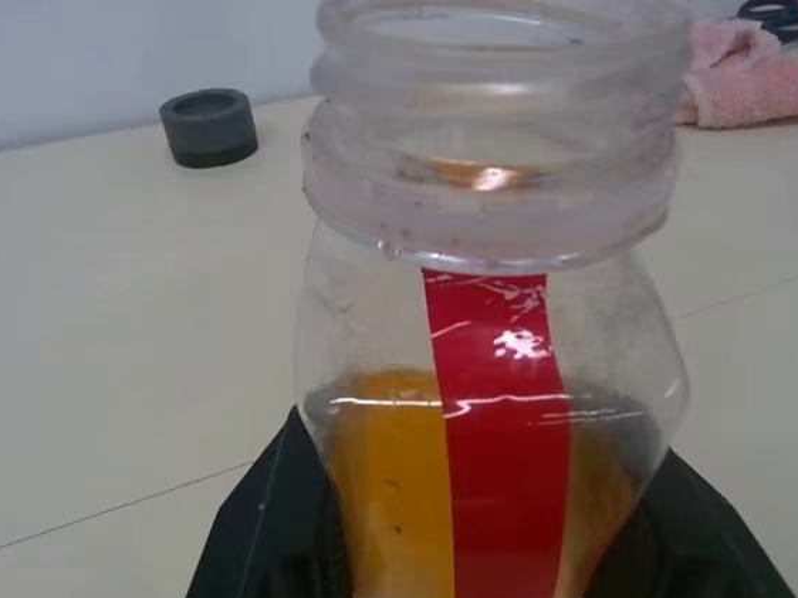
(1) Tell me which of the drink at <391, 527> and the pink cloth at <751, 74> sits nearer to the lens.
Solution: the drink
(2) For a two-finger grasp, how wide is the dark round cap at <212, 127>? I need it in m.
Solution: roughly 0.061 m
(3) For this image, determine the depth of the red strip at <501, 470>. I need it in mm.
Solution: roughly 59 mm
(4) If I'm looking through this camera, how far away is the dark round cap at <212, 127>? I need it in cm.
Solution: roughly 37.9 cm
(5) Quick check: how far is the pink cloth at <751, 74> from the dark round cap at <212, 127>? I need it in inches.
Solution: roughly 15.0 in
